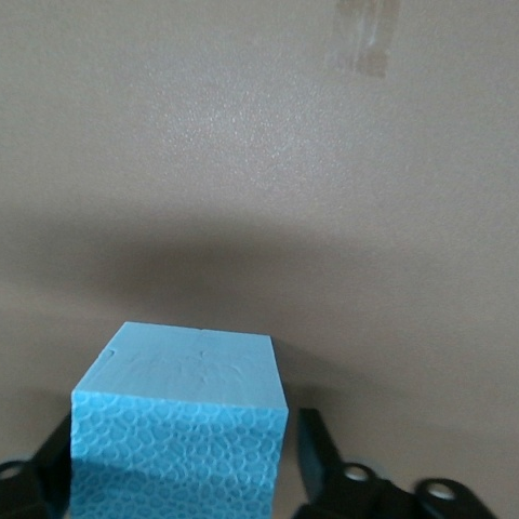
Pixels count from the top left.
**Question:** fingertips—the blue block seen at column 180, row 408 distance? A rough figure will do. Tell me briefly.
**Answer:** The blue block seen at column 180, row 408 sits 6 cm from the gripper's fingertips.

